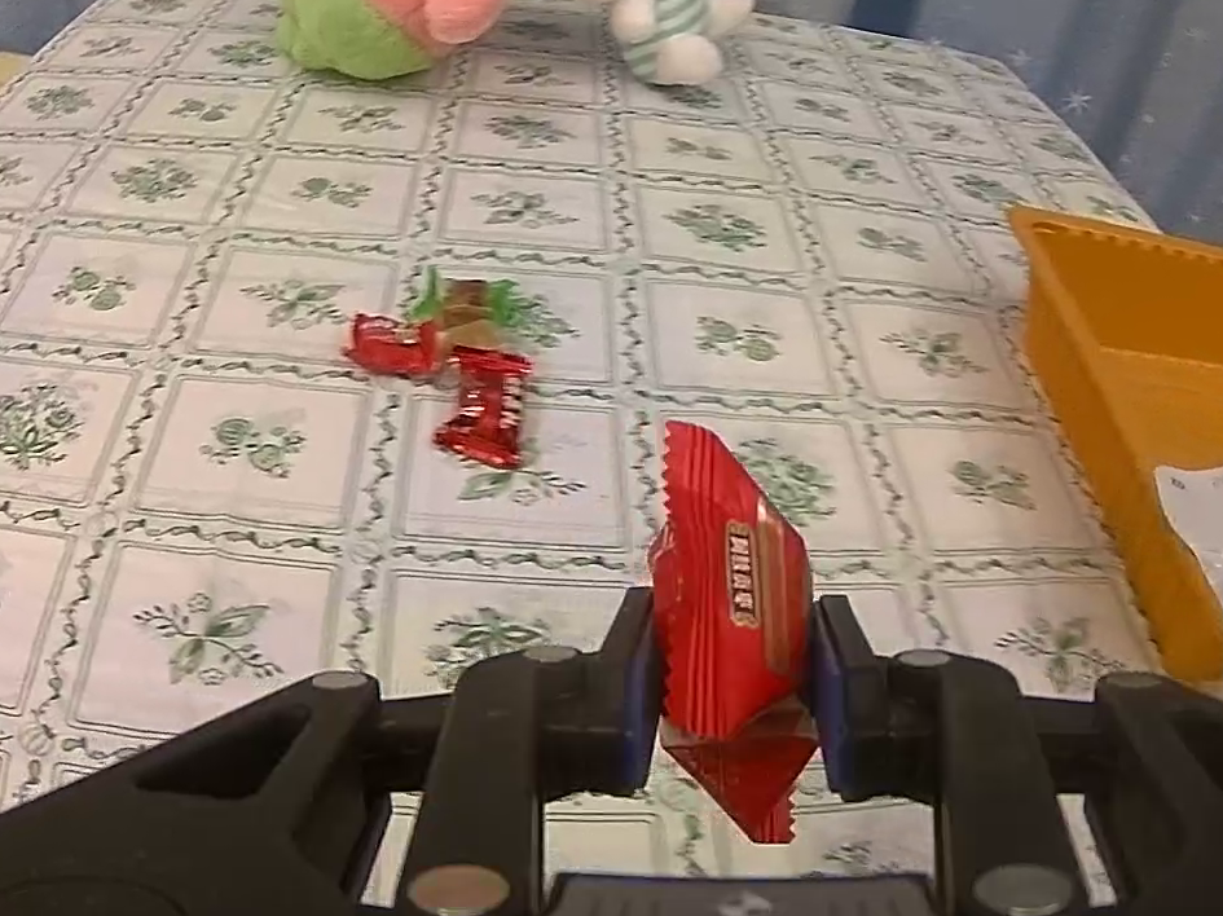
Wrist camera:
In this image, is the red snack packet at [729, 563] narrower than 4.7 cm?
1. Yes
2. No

1. Yes

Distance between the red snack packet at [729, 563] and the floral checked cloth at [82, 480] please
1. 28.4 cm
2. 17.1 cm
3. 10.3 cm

1. 28.4 cm

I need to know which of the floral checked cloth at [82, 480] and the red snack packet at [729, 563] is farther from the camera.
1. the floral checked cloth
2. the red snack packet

1. the floral checked cloth

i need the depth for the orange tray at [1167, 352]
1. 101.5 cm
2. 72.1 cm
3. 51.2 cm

3. 51.2 cm

